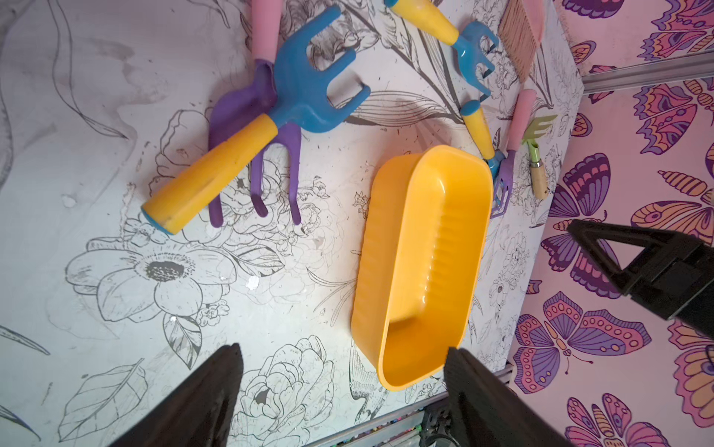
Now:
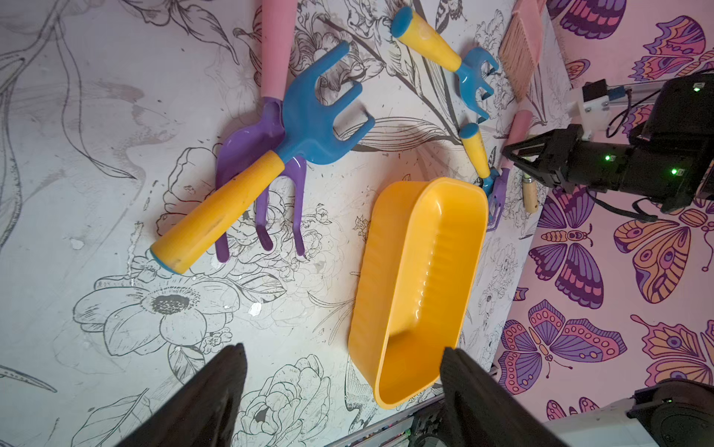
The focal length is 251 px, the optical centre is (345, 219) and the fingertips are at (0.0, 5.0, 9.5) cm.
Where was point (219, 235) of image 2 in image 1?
[211, 197]
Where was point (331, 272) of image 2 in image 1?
[330, 249]
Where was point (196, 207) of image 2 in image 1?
[188, 168]
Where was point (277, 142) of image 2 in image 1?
[270, 107]
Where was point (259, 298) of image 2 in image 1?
[257, 272]
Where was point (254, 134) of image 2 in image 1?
[246, 98]
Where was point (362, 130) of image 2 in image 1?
[357, 99]
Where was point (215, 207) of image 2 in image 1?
[207, 167]
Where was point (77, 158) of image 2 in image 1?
[69, 114]
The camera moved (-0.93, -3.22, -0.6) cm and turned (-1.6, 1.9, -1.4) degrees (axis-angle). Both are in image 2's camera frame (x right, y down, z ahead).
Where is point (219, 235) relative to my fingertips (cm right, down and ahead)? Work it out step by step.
Same point in image 1: (211, 197)
Lens distortion: small
Without the rotation = (211, 197) rotated by (1.6, -1.9, 1.4) degrees = (200, 186)
Disparity in y = 186 - 235 = -49 px
Pixels from centre = 186 - 219 = -33 px
Depth = (focal length * move down - pixels from centre * move ahead) / disparity = (251 * (-3.22) - (-33) * (-0.6)) / (-49) = (-808.22 - 19.8) / (-49) = -828.02 / (-49) = 16.9 cm
Right of the camera = (x - centre x) * depth / focal length = (219 - 345) * 16.9 / 251 = -8.5 cm
Down from the camera = (y - centre y) * depth / focal length = (235 - 219) * 16.9 / 251 = 1.1 cm
Offset = (right, down, depth) - fingertips = (-8.5, 1.1, 16.9) - (0.0, 5.0, 9.5) = (-8.5, -3.9, 7.4) cm
Between the fingers? no
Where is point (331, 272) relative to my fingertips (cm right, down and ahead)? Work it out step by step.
Same point in image 1: (330, 249)
Lens distortion: small
Without the rotation = (330, 249) rotated by (1.6, -1.9, 1.4) degrees = (321, 242)
Disparity in y = 242 - 272 = -30 px
Pixels from centre = 242 - 219 = 23 px
Depth = (focal length * move down - pixels from centre * move ahead) / disparity = (251 * (-3.22) - 23 * (-0.6)) / (-30) = (-808.22 - (-13.8)) / (-30) = -794.42 / (-30) = 26.5 cm
Right of the camera ~ -1.5 cm
Down from the camera ~ 5.3 cm
Offset = (right, down, depth) - fingertips = (-1.5, 5.3, 26.5) - (0.0, 5.0, 9.5) = (-1.5, 0.3, 17.0) cm
Between the fingers? no
